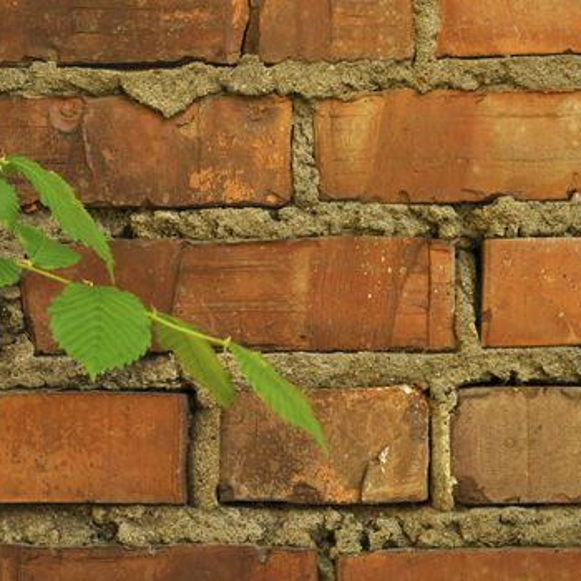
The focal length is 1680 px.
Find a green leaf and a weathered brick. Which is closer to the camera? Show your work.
Green leaf: at (65, 208), depth ≈ 85.9 cm
Weathered brick: at (286, 291), depth ≈ 103.7 cm
Comparison: 85.9 < 103.7
Closer: green leaf
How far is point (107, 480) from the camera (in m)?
1.04
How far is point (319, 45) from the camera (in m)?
1.04
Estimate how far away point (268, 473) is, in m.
1.04
